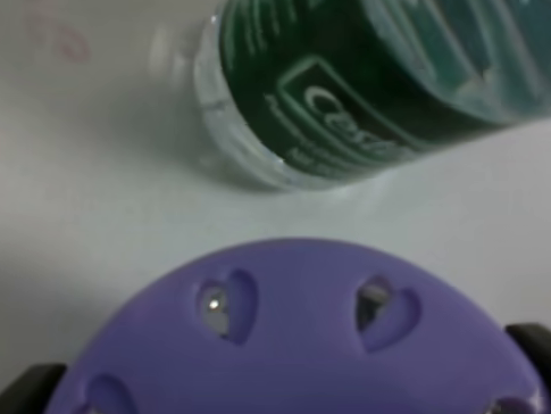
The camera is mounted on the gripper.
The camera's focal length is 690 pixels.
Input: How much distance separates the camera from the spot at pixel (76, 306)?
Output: 16.0 cm.
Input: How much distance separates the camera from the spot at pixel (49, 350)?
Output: 15.6 cm.
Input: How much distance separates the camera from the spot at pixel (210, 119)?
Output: 17.6 cm.
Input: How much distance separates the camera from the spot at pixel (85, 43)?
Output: 16.9 cm.
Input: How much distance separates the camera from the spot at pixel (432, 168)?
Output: 21.4 cm.
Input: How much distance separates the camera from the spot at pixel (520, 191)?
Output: 23.1 cm.
